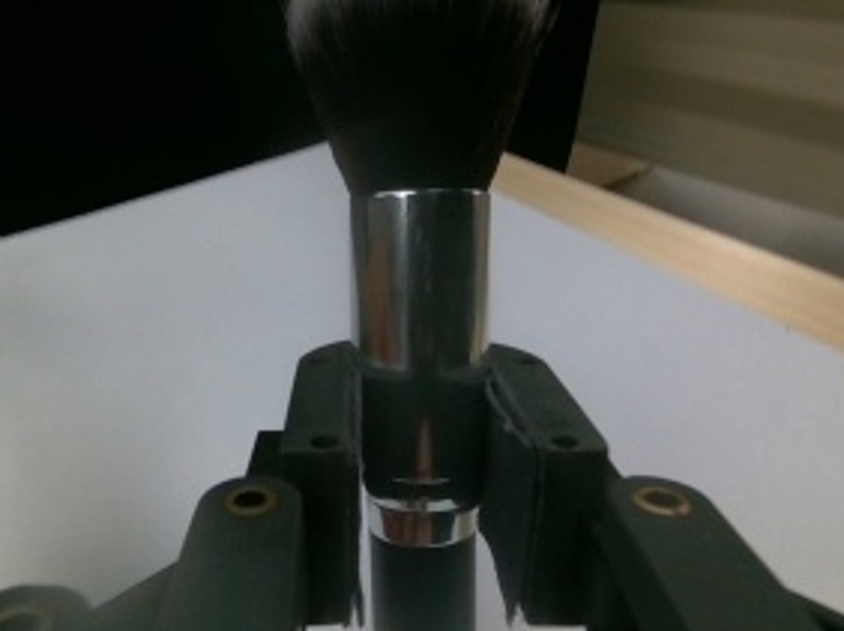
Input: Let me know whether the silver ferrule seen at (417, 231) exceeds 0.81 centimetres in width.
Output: Yes.
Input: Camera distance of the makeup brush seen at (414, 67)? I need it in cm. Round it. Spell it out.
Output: Eight centimetres.
